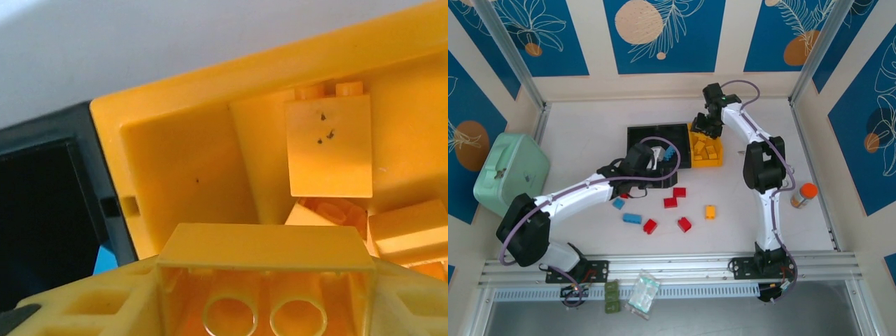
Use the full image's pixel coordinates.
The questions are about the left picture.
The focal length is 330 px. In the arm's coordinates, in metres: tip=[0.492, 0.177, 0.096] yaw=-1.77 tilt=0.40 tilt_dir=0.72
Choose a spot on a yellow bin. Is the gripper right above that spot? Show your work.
Yellow bin: at (170, 154)
Where the gripper would land: (264, 271)
Gap right in the image ≈ -0.040 m
Gap up in the image ≈ 0.028 m
Image right, in the arm's axes = (cos(yaw), sin(yaw)) = (cos(-1.77), sin(-1.77)) = (-0.198, -0.980)
Image up, in the arm's axes = (-sin(yaw), cos(yaw)) = (0.980, -0.198)
Move = gap right × image right + gap up × image up = -0.040 × (-0.198, -0.980) + 0.028 × (0.980, -0.198) = (0.035, 0.034) m
Goal = tip + move = (0.492, 0.177) + (0.035, 0.034) = (0.527, 0.211) m
Distance to move = √(0.035² + 0.034²) = 0.049 m
Lined up (within 0.02 m)? 0.049 ≥ 0.02, so no
